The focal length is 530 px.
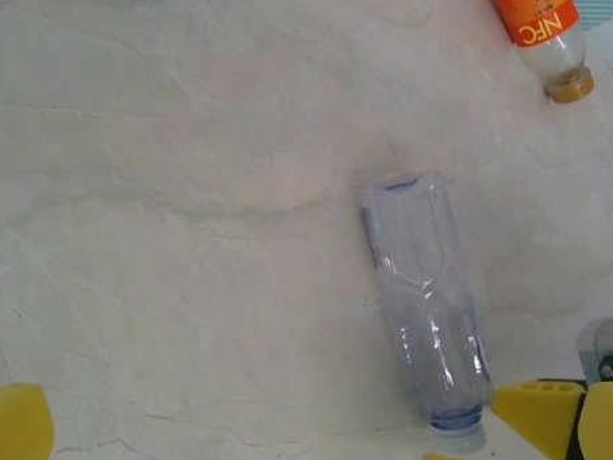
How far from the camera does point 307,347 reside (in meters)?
0.323

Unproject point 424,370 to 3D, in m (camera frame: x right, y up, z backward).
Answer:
(0.074, -0.088, -0.335)

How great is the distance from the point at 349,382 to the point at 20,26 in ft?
0.884

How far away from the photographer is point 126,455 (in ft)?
0.837

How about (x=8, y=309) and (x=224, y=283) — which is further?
(x=224, y=283)

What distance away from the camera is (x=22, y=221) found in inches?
9.49

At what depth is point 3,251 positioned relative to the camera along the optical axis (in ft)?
0.772

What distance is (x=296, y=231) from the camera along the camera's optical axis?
1.081 ft

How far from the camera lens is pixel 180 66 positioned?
298 mm

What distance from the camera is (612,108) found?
2.042 feet

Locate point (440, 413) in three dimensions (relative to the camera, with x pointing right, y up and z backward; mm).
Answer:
(84, -114, -333)

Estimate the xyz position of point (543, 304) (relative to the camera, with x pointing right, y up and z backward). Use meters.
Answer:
(0.215, -0.067, -0.479)

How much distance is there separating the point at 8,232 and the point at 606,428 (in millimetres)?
239

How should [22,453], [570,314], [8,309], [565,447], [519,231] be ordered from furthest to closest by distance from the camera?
[570,314] → [519,231] → [565,447] → [8,309] → [22,453]

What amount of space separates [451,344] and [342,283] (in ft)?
0.255

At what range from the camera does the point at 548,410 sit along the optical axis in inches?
13.76

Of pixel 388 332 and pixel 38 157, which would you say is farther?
pixel 388 332

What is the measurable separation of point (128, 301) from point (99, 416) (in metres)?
0.054

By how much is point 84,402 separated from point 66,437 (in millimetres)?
16

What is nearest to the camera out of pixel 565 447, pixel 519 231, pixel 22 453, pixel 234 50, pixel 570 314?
pixel 22 453

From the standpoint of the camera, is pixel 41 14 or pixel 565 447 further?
pixel 565 447

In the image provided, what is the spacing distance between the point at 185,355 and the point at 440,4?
0.360 meters

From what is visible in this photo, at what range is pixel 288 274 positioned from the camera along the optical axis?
322 millimetres
